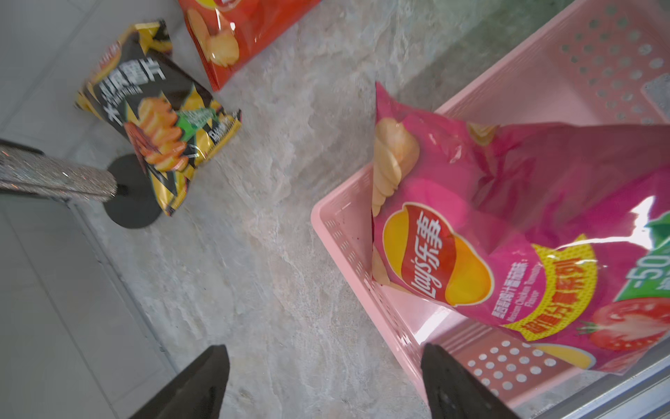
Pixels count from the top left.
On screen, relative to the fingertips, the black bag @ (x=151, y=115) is higher.
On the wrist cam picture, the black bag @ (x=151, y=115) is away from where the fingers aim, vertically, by 6.4cm up.
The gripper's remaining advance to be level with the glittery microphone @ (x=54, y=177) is 17.3cm.
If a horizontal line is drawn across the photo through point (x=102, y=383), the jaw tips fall above it.
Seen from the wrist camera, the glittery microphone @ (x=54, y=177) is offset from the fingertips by 28.4cm to the left.
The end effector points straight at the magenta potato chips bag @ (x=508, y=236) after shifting 11.3cm to the right and 1.3cm up.
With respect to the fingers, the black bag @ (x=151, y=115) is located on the left.
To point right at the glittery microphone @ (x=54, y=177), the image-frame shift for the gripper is up.
